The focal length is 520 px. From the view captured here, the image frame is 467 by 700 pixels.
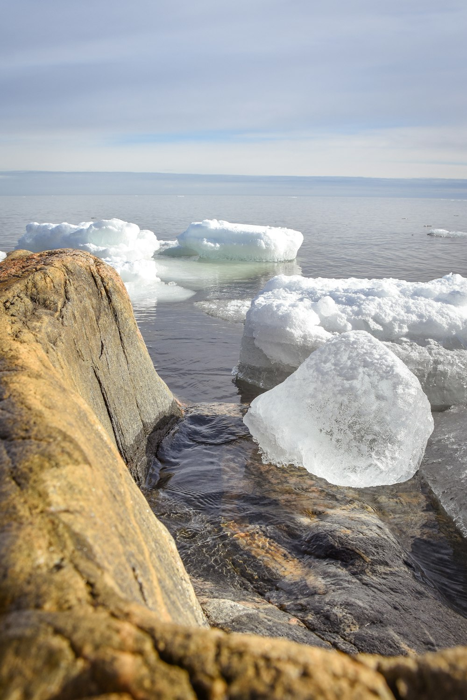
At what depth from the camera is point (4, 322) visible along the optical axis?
3406mm

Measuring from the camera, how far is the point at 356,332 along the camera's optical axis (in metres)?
5.97

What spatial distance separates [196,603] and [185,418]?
4.16 m

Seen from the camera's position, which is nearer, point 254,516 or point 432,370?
point 254,516

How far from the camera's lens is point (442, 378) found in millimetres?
7219

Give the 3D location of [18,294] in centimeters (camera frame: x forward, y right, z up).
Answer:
(388, -160, 41)

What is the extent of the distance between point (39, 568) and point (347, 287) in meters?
8.54

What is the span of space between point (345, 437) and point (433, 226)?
43.2 m

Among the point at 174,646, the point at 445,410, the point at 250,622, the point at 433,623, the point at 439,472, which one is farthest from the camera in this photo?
the point at 445,410

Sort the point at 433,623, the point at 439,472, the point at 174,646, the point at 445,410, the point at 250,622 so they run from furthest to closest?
the point at 445,410
the point at 439,472
the point at 433,623
the point at 250,622
the point at 174,646

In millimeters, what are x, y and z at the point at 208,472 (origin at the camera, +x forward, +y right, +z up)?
(5414, -254, -1272)

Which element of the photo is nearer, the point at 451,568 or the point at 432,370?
the point at 451,568

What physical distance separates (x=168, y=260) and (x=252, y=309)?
48.7ft

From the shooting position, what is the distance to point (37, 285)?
160 inches

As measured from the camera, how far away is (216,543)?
13.1ft

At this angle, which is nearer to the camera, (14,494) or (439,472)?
(14,494)

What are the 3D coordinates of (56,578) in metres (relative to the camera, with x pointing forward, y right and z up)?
(1.41, -0.48, -0.62)

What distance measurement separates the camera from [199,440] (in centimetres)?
615

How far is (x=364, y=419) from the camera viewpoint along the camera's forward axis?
5.33 meters

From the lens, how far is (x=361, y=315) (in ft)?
26.6

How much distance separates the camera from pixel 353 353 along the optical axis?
18.6 ft

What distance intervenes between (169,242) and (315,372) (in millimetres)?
21217

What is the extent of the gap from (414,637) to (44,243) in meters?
19.9
